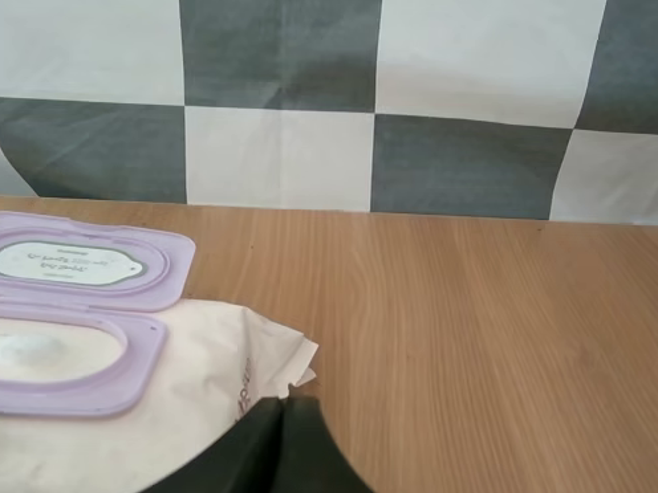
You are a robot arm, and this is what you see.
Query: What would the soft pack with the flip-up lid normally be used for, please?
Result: It is normally used to store and dispense wet wipes while keeping them moist.
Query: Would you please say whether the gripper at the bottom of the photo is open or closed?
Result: It looks closed
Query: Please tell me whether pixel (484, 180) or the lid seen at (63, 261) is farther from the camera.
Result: pixel (484, 180)
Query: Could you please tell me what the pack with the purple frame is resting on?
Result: A wooden table
